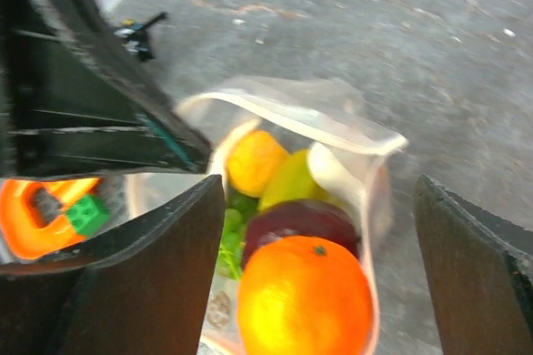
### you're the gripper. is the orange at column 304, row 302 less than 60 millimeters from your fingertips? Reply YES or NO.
NO

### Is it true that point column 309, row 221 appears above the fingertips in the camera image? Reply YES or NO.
NO

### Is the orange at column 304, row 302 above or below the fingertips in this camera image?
below

